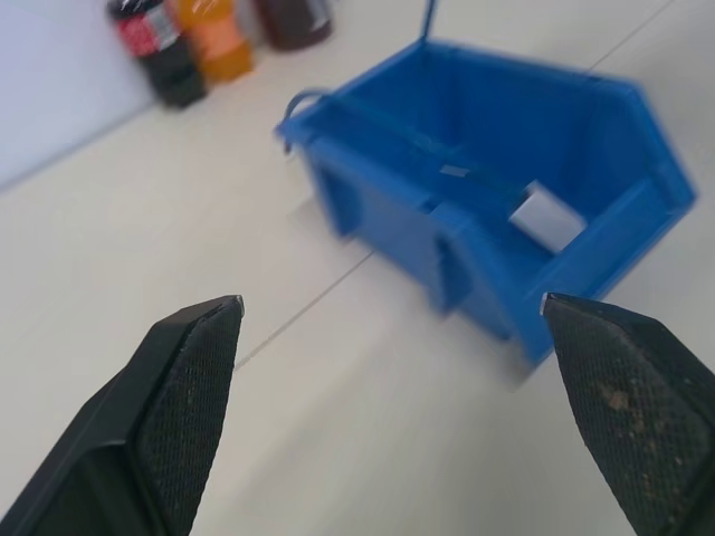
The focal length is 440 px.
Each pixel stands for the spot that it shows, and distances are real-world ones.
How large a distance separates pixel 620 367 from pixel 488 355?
5.92 inches

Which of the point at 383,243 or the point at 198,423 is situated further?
the point at 383,243

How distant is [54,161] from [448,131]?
45.1cm

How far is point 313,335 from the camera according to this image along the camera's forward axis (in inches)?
10.07

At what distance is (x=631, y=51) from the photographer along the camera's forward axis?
0.399m

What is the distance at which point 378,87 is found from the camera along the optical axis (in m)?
0.290

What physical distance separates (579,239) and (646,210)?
0.045 meters

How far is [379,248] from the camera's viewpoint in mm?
285

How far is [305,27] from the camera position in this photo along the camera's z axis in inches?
20.84

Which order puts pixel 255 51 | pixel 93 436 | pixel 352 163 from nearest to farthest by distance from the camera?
pixel 93 436 < pixel 352 163 < pixel 255 51

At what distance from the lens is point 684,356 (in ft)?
0.222

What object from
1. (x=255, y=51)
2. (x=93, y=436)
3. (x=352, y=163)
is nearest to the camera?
(x=93, y=436)

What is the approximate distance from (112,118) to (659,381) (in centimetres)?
59.4

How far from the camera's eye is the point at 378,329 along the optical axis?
0.814 feet

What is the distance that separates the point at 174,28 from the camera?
1.541 feet

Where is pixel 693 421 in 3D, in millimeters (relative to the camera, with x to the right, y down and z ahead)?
(46, 21, 59)

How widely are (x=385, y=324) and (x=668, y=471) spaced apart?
7.44 inches

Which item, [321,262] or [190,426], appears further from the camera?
[321,262]

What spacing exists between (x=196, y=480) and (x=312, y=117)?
0.241 metres

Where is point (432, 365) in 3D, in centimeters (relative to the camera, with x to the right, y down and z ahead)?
(3.8, 4.9, 22.4)

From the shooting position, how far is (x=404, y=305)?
0.837ft

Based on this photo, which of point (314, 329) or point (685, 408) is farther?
point (314, 329)

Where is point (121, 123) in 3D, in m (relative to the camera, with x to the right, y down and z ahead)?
(-0.284, -0.176, 0.523)
